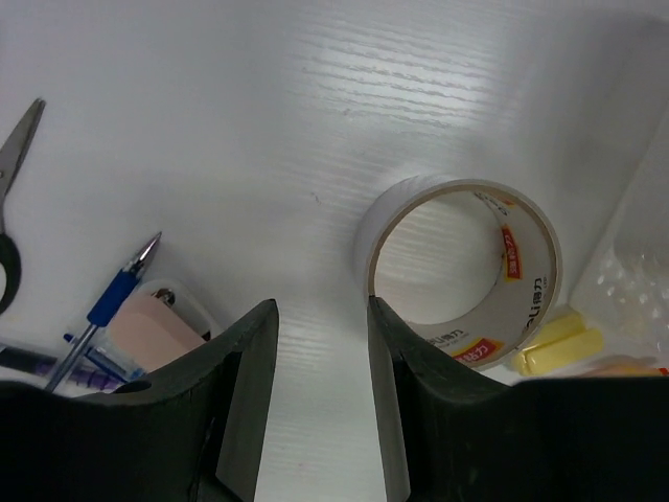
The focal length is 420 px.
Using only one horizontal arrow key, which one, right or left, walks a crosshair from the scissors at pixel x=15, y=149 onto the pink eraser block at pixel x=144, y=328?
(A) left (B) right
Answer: B
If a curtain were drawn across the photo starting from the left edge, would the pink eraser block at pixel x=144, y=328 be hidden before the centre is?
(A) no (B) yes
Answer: B
